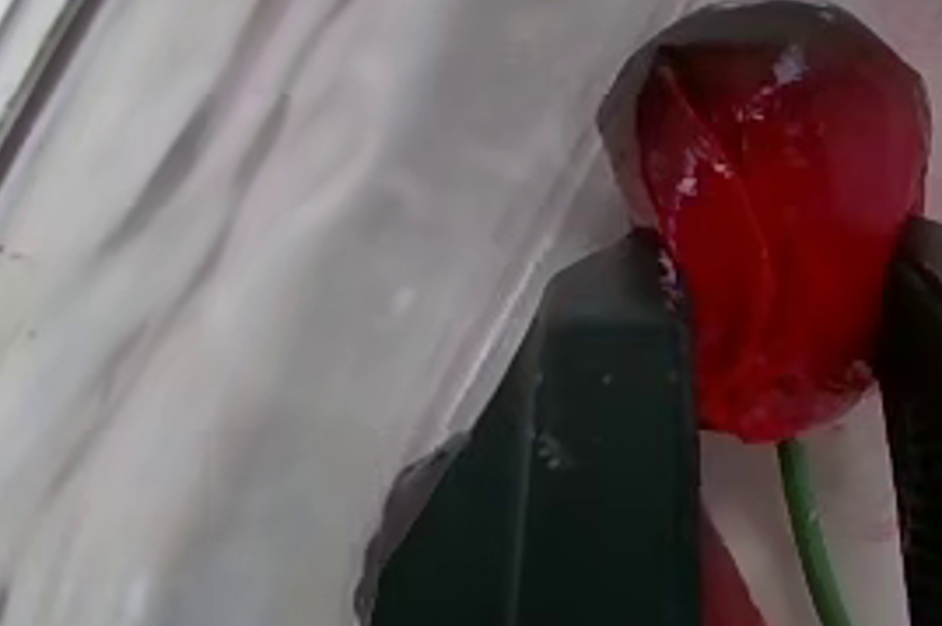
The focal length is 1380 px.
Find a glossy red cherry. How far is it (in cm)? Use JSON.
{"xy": [765, 124], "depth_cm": 9.2}
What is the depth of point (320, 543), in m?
0.109
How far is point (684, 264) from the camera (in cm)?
9.2
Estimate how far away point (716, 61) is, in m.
0.095
